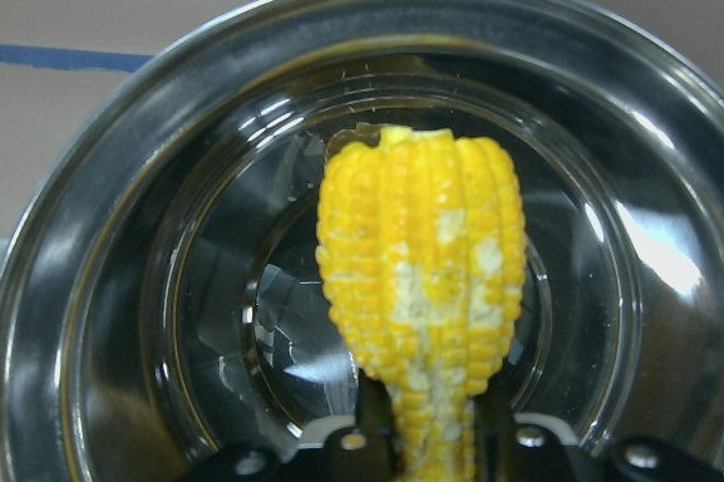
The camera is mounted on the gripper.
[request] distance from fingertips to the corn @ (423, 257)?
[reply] 5.4cm
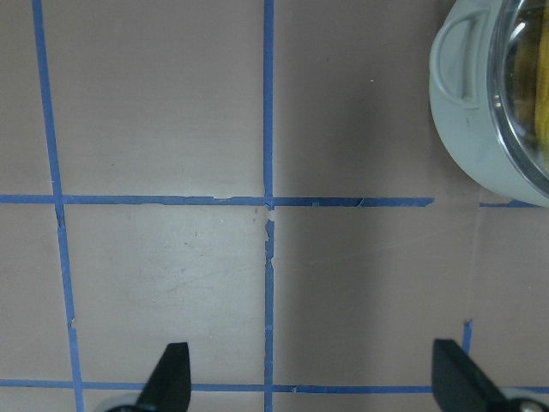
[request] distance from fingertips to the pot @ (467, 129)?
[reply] 25.7cm
